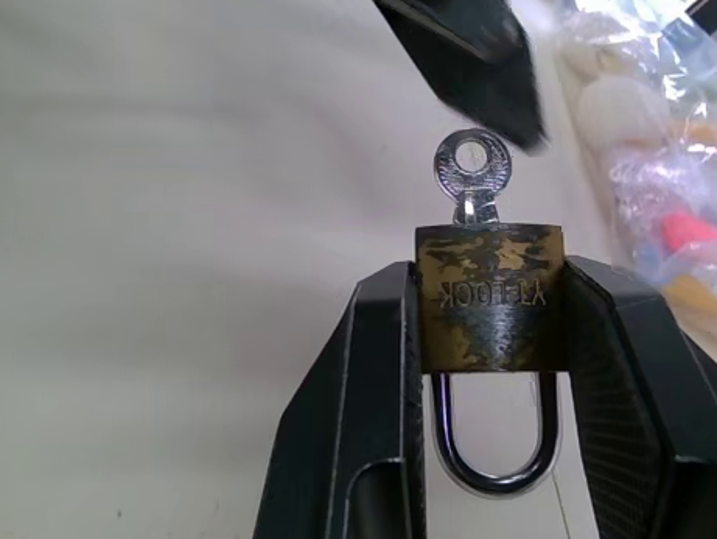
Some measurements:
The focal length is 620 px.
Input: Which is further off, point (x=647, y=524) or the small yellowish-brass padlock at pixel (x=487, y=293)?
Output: small yellowish-brass padlock at pixel (x=487, y=293)
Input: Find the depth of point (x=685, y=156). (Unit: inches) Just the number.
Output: 18.0
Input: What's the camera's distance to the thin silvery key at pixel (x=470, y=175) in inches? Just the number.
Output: 4.1
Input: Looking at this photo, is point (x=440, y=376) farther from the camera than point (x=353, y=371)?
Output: Yep.
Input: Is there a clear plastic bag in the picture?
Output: Yes, a clear plastic bag with colourful things in it is at the upper right.
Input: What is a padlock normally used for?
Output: It is used to fasten something shut so that others can't open it.
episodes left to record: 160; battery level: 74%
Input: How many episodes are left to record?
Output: There are 160 episodes left to record.
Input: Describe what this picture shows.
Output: Black gripper jaws hold a worn brass padlock with a silvery key in it above a pale surface, with another dark gripper part near the key and a clear plastic bag of colourful things off to the side.
